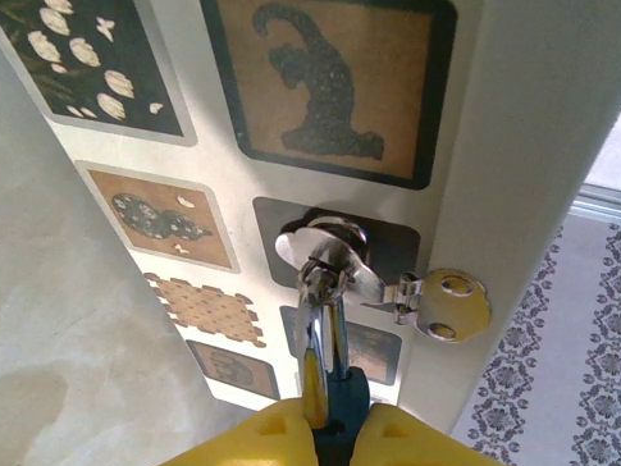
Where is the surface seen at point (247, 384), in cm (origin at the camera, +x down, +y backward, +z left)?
(4.8, -15.7, 2.0)

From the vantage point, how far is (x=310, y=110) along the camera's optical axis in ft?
0.22

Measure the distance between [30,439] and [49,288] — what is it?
35 mm

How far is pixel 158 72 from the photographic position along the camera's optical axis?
0.07 meters

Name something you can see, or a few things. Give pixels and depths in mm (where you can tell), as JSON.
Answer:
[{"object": "split ring", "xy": [320, 240]}, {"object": "padlock", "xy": [322, 323], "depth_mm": 82}]

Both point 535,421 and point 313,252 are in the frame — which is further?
point 535,421

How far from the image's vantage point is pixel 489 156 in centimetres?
6.0

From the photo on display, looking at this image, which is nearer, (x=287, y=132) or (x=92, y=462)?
(x=287, y=132)

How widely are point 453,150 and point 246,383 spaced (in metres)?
0.12

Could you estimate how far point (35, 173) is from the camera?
96 mm

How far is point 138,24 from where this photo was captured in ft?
0.22

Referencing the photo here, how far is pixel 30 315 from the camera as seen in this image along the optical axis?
10.3cm

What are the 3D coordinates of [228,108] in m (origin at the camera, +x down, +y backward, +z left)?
(-0.018, -0.072, 0.012)

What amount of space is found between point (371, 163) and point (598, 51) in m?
0.03

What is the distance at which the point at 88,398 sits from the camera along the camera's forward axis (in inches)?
5.05

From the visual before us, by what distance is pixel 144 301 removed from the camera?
14.2cm

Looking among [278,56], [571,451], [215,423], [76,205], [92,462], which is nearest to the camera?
[278,56]
